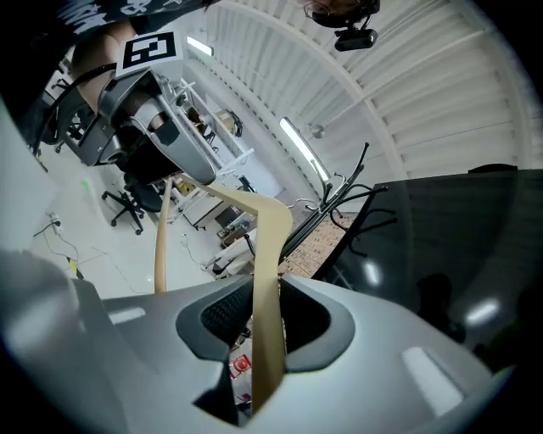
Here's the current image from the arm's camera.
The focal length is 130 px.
(1) What's the camera's distance to the point at [310, 257]? A rough figure will do. Reply in plain English.
Solution: The distance between the lens and the point at [310, 257] is 5 feet.
(2) What's the camera's distance to the point at [300, 270]? A rough figure will do. Reply in plain English.
Solution: The distance between the lens and the point at [300, 270] is 5 feet.
(3) What's the camera's distance to the point at [330, 241]? A rough figure will do. Reply in plain English.
Solution: The distance between the lens and the point at [330, 241] is 5 feet.
(4) What's the camera's distance to the point at [237, 108]? A rough figure will do. Reply in plain English.
Solution: The distance between the lens and the point at [237, 108] is 7 feet.
(5) What's the camera's distance to the point at [153, 235]? A rough figure will do. Reply in plain English.
Solution: The distance between the lens and the point at [153, 235] is 4 feet.
(6) What's the camera's distance to the point at [288, 260]? A rough figure will do. Reply in plain English.
Solution: The distance between the lens and the point at [288, 260] is 6 feet.
(7) Is the camera more than 0.55 feet away from the point at [188, 162]? (Y/N)
Solution: N
